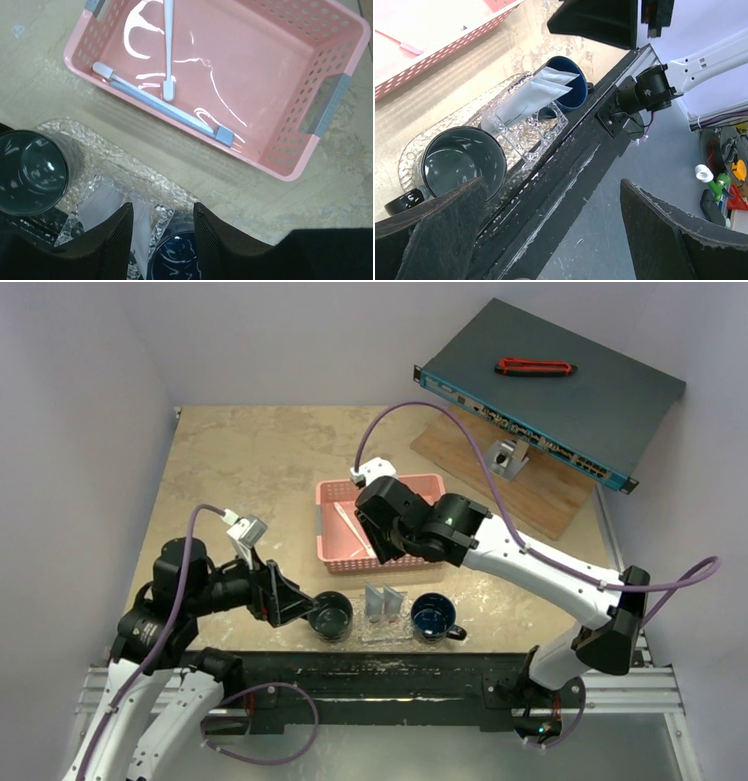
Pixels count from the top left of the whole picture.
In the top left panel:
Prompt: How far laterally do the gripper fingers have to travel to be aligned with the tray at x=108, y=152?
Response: 3.0 in left.

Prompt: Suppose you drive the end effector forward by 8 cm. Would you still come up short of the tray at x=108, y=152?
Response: Yes.

